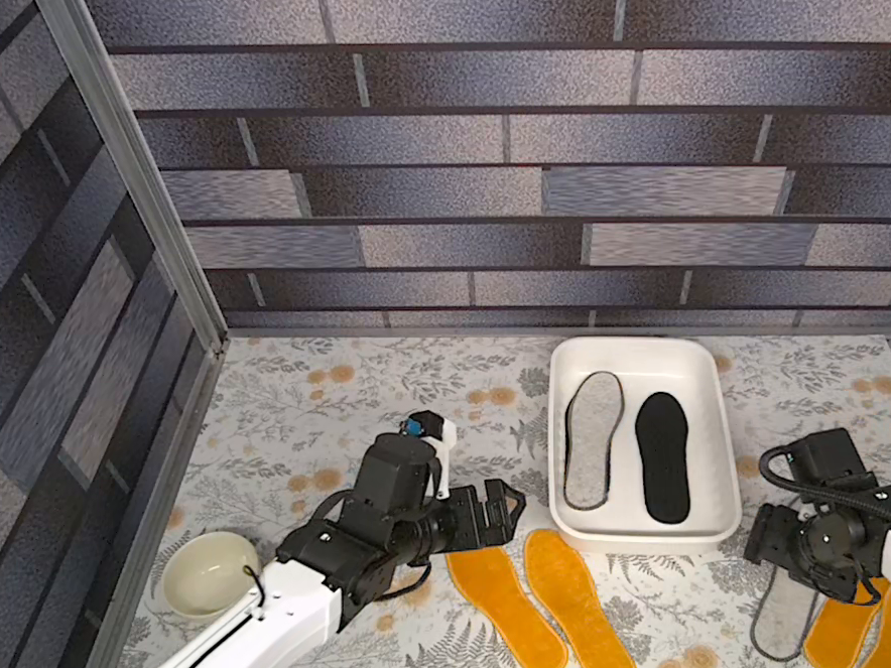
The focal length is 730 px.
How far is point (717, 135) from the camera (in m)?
1.009
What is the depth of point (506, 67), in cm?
93.6
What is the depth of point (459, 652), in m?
0.894
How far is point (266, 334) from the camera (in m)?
1.252
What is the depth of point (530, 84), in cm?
95.4
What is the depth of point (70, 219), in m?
0.890
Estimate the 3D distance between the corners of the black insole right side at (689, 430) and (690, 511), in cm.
13.3
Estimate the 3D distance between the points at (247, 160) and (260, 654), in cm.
76.2
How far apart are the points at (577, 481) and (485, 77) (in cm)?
55.0
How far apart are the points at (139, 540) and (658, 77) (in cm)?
96.1
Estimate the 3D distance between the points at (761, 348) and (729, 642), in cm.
51.7
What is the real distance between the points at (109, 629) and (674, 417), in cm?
83.8
